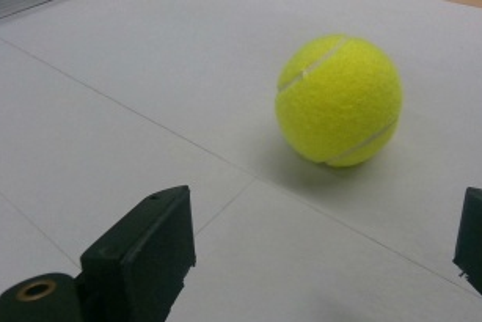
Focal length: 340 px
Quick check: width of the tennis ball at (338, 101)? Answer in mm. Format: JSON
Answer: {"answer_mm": 60}
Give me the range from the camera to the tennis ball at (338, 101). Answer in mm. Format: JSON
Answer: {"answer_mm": 154}
